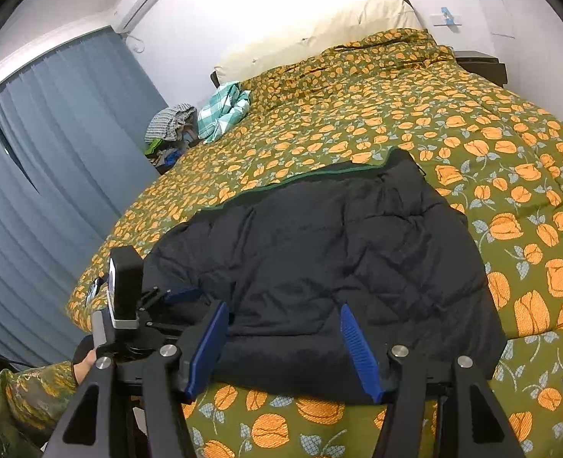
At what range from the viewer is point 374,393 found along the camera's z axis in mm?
57

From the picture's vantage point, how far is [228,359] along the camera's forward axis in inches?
8.16

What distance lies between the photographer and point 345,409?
0.515ft

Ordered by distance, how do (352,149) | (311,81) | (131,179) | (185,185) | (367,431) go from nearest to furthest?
(367,431) → (352,149) → (185,185) → (311,81) → (131,179)

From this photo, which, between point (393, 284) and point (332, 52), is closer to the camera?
point (393, 284)

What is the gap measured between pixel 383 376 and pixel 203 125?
172.6cm

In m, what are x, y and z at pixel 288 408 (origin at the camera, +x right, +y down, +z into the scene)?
(0.006, 0.167, 0.177)

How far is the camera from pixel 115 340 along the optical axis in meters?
0.159

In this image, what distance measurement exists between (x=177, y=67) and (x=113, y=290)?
2.420 metres

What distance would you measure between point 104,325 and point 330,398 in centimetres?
22.1

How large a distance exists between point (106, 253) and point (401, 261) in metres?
1.133

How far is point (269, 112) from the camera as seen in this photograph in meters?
1.159

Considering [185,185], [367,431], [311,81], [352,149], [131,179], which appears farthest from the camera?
[131,179]

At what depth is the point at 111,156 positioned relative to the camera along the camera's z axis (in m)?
1.563

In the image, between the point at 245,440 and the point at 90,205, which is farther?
the point at 90,205

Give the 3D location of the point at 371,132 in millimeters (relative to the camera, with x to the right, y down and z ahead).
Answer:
(213, -235, 509)

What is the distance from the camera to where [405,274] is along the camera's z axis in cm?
17.9

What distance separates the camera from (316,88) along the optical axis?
1.088 metres

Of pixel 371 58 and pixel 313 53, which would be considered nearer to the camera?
pixel 371 58

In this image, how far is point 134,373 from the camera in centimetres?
5.9

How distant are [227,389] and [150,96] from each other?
269.6 cm

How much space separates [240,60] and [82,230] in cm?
177.5

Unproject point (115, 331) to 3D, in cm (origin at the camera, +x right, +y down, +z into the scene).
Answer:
(-15.5, 9.2, 16.5)
